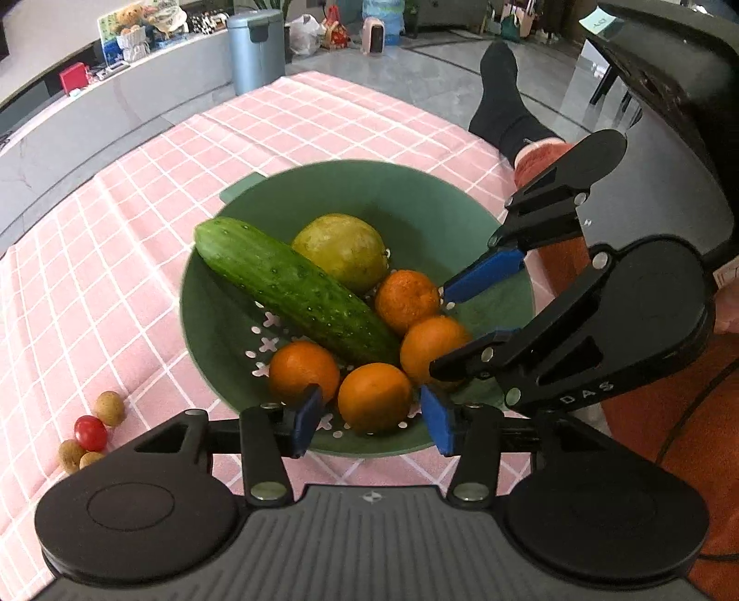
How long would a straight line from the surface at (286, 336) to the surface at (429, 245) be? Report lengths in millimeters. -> 121 mm
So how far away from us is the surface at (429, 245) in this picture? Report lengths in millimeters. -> 249 mm
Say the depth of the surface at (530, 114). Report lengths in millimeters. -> 347 mm
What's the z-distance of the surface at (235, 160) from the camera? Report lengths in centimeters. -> 33.8 cm
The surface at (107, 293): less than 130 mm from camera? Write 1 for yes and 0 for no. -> 0
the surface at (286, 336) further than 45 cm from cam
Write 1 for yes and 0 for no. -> 0
